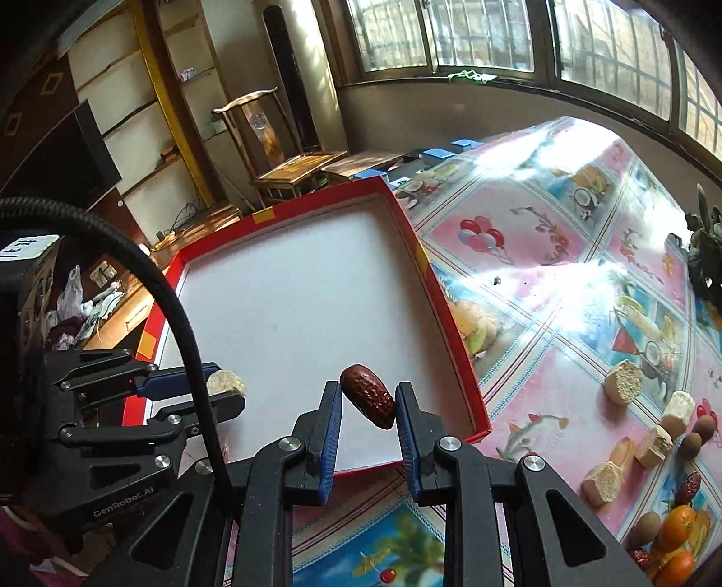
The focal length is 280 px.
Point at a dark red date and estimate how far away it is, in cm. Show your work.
Position in the image: (368, 401)
Edges: (356, 408), (384, 384)
Size in pixels = √((384 − 356)² + (408 − 384)²) = 37 px
Actual size ≈ 1.5 cm
Distance from the camera = focal length × actual size ÷ size in pixels = 280 × 1.5 ÷ 37 = 11.4 cm
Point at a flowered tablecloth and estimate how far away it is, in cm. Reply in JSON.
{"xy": [542, 280], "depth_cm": 20.7}
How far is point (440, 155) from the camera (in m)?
0.322
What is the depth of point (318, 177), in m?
1.298
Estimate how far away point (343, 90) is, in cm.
138.9
